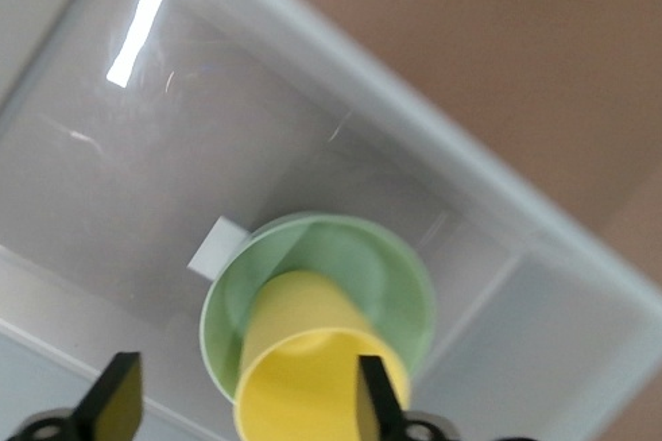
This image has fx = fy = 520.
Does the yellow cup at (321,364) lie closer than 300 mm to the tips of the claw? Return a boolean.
True
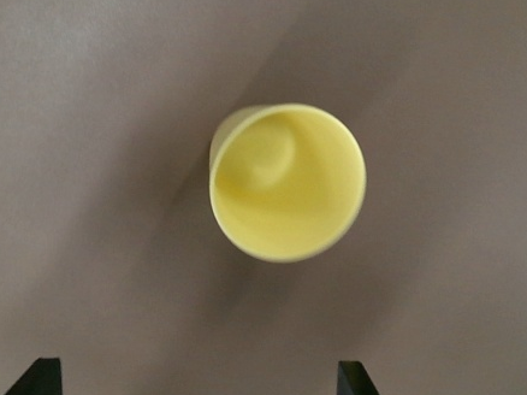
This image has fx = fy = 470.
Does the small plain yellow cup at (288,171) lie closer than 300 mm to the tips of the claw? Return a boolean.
True
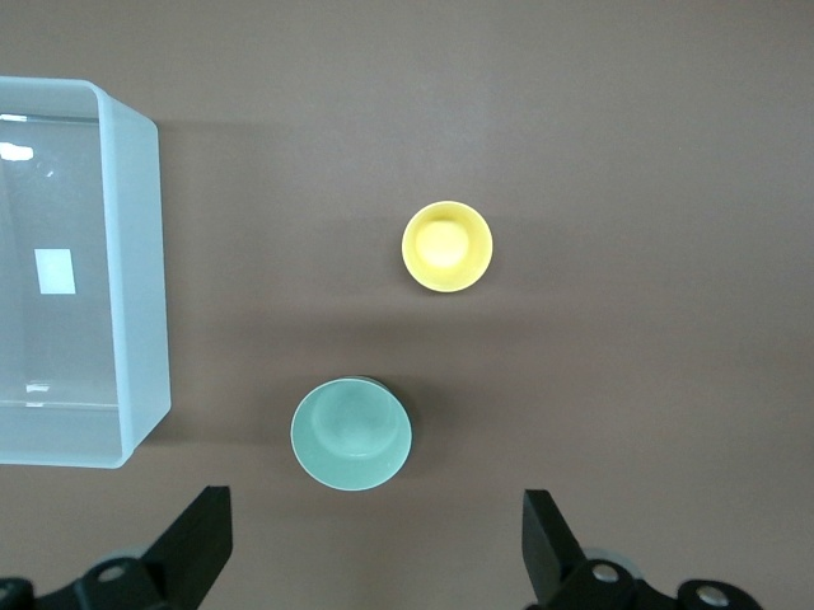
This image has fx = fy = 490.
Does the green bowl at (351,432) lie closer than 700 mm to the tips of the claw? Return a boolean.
True
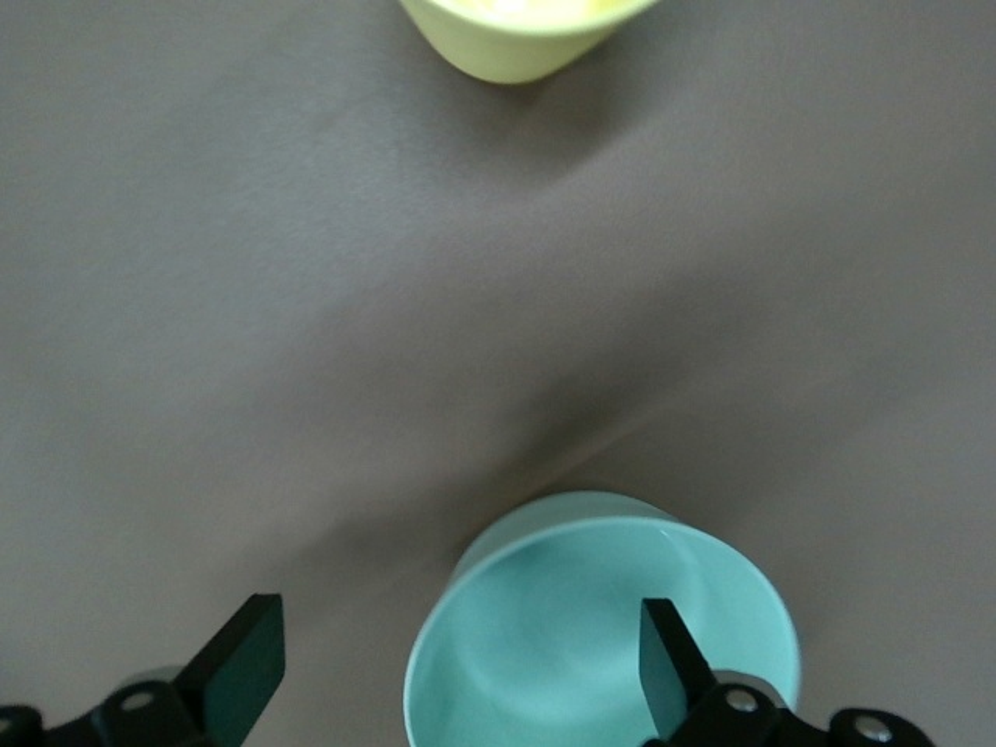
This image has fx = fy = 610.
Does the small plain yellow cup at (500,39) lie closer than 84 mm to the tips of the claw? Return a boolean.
False
